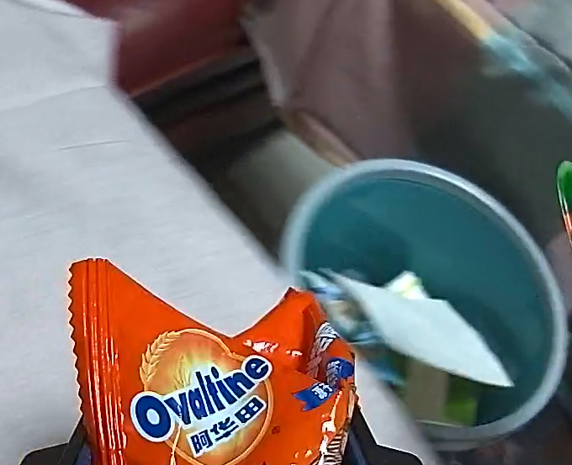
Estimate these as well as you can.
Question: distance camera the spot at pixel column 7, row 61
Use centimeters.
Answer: 31.1 cm

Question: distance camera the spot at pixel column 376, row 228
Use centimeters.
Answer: 46.5 cm

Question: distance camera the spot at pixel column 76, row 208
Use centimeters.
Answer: 24.8 cm

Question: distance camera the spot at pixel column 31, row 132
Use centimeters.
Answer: 27.3 cm

